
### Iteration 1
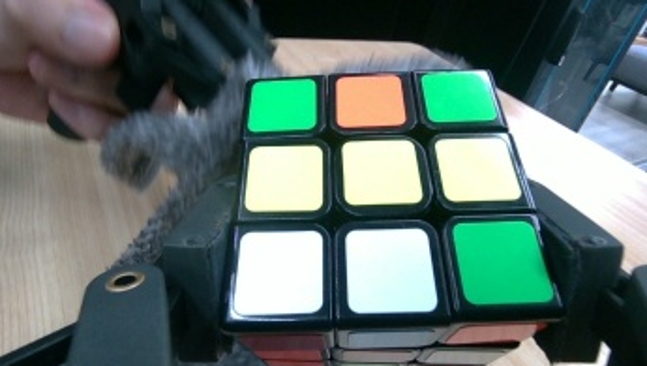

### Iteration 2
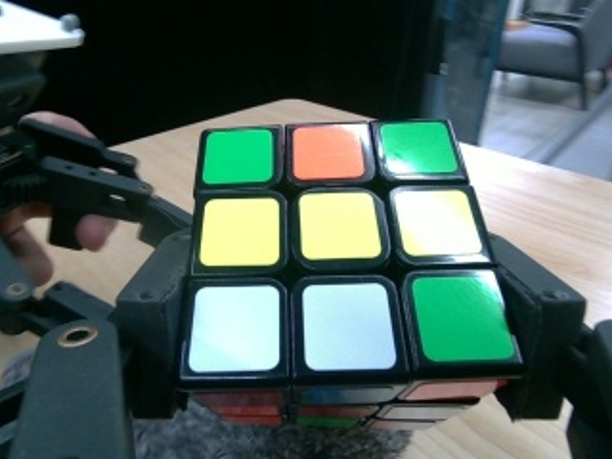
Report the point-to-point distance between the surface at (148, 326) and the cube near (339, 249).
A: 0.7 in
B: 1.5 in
B
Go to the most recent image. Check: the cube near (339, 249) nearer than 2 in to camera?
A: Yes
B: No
B
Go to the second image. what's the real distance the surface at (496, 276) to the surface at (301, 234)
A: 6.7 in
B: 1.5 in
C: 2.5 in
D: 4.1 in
B
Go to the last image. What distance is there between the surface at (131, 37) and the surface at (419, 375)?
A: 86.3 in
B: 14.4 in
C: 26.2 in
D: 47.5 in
D
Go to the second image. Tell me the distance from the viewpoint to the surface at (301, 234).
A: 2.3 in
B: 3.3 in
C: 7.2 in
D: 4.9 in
B
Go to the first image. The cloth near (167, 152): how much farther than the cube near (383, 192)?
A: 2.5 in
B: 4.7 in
A
